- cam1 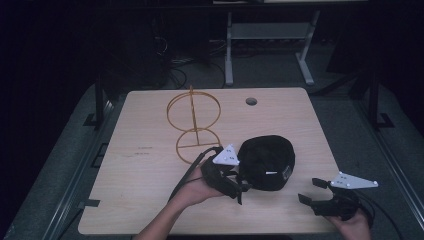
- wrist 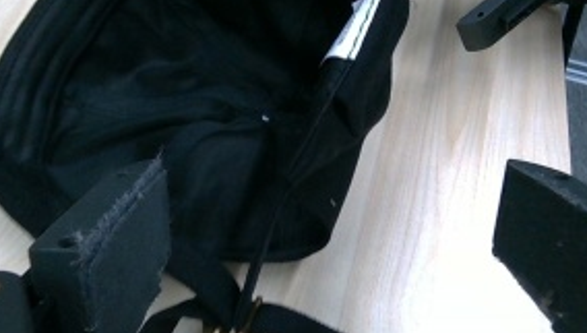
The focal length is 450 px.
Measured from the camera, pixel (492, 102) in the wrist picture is 276 mm away.
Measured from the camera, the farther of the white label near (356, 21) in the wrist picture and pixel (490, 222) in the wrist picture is pixel (490, 222) in the wrist picture.
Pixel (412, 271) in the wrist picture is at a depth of 214 mm.
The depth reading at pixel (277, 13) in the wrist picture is 254 mm.
